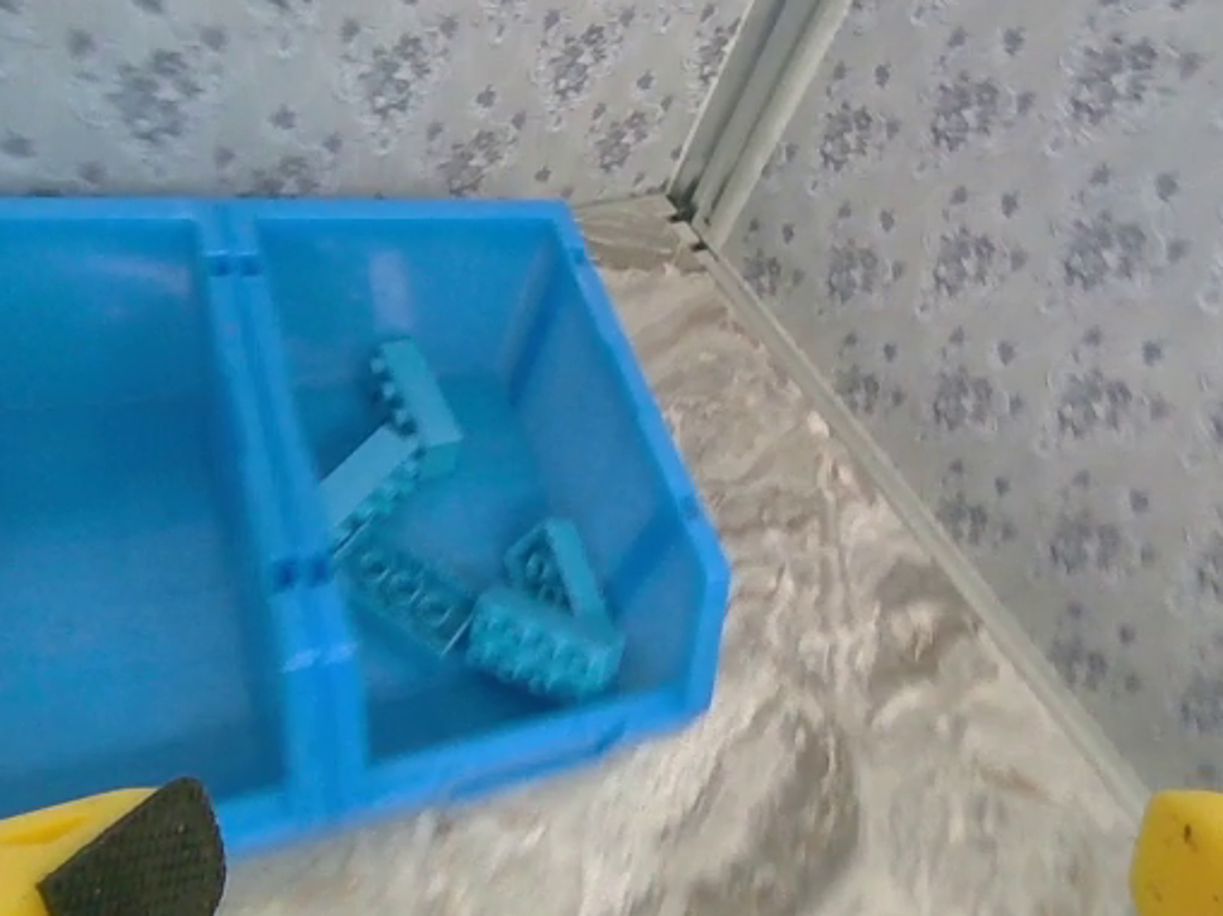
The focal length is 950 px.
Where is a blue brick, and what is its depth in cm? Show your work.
Position in the image: (409, 393)
Edge pixels: (382, 343), (446, 472)
Span in the image = √((446 - 382)² + (472 - 343)²) = 144 px
True span ≈ 7.1 cm
Distance = focal length × true span / span in the image = 950 × 7.1 / 144 = 46.8 cm
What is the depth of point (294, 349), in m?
0.442
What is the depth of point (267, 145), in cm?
47.1
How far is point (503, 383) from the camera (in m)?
0.510
